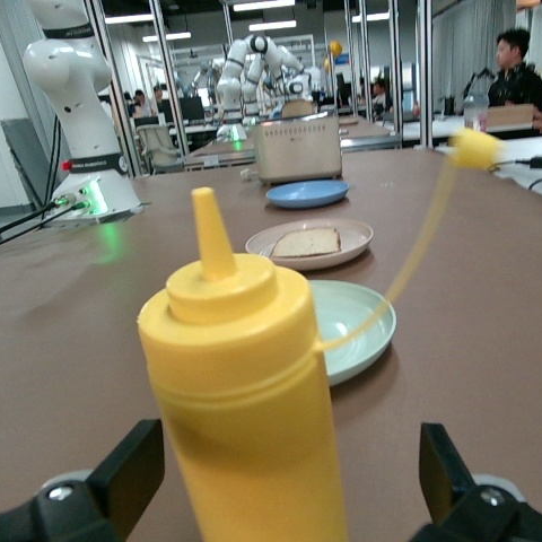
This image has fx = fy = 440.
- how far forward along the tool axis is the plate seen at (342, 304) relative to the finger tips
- Estimated 32.1 cm.
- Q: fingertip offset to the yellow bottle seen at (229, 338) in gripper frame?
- 1.8 cm to the left, 4.4 cm up and 2.9 cm back to reach the yellow bottle seen at (229, 338).
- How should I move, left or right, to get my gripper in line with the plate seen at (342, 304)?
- Right, no doubt.
